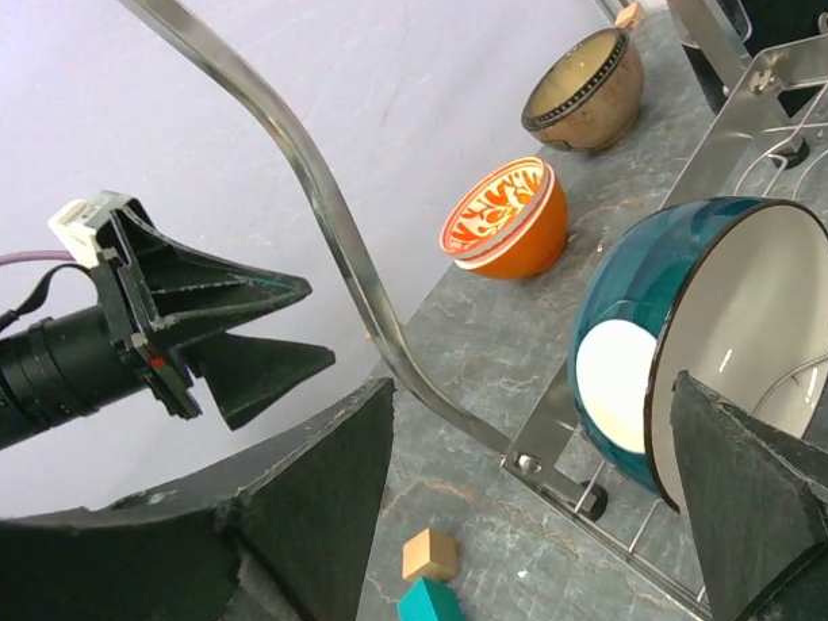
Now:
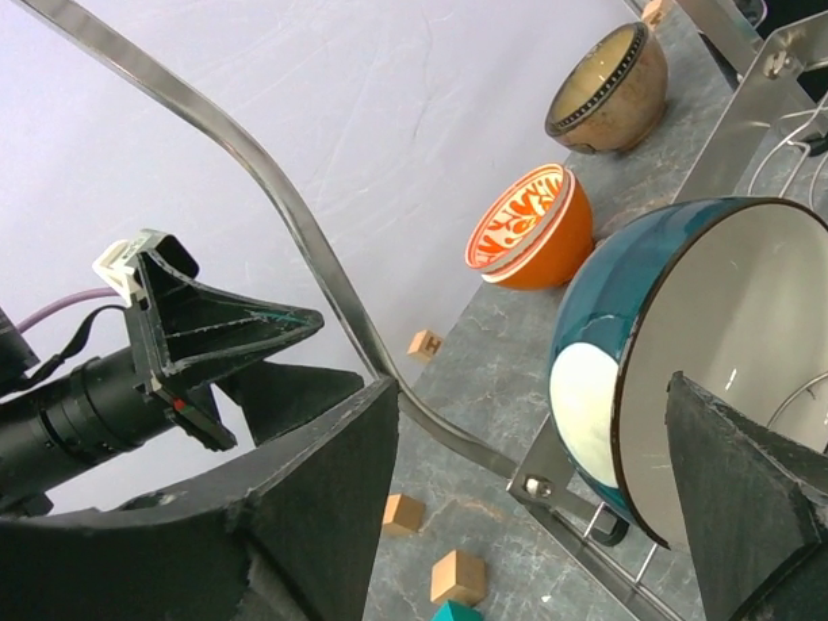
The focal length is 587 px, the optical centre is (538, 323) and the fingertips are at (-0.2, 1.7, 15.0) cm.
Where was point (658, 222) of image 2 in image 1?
[689, 213]
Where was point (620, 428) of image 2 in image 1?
[653, 404]
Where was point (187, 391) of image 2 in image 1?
[170, 349]
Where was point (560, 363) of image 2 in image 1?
[591, 339]
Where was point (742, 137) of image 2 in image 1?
[726, 146]
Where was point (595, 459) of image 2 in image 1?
[622, 431]
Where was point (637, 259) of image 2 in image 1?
[672, 246]
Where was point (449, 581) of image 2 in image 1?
[423, 558]
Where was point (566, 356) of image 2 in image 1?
[598, 332]
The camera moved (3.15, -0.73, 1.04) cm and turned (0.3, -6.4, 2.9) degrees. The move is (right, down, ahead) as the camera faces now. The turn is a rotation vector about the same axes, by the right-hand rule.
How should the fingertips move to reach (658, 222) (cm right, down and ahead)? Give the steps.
In image 1: (689, 213)
Lens distortion: small
Corrected for the turn = (689, 213) rotated by (-0.3, 6.4, -2.9) degrees = (755, 203)
Shift in x = 755 - 658 = 97 px
Pixels from centre = 755 - 538 = 217 px
Depth = (focal length × move right - pixels from centre × move ahead) / shift = (587 × 3.15 - 217 × 1.04) / 97 = (1849.05 - 225.68) / 97 = 1623.37 / 97 = 16.7 cm
Right of the camera = (x - centre x) × depth / focal length = (658 - 538) × 16.7 / 587 = 3.4 cm
Down from the camera = (y - centre y) × depth / focal length = (222 - 323) × 16.7 / 587 = -2.9 cm
From the fingertips = (right, down, depth) - fingertips = (3.4, -2.9, 16.7) - (-0.2, 1.7, 15.0) = (3.6, -4.6, 1.7) cm
Would the fingertips close on that exact spot? no
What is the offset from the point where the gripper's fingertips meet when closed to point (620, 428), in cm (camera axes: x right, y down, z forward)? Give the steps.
In image 1: (653, 404)
Lens distortion: small
Corrected for the turn = (653, 404) rotated by (-0.3, 6.4, -2.9) degrees = (727, 402)
Shift in x = 727 - 620 = 107 px
Pixels from centre = 727 - 538 = 189 px
Depth = (focal length × move right - pixels from centre × move ahead) / shift = (587 × 3.15 - 189 × 1.04) / 107 = (1849.05 - 196.56) / 107 = 1652.49 / 107 = 15.4 cm
Right of the camera = (x - centre x) × depth / focal length = (620 - 538) × 15.4 / 587 = 2.2 cm
Down from the camera = (y - centre y) × depth / focal length = (428 - 323) × 15.4 / 587 = 2.8 cm
From the fingertips = (right, down, depth) - fingertips = (2.2, 2.8, 15.4) - (-0.2, 1.7, 15.0) = (2.4, 1.1, 0.4) cm
Would the fingertips close on that exact spot? maybe
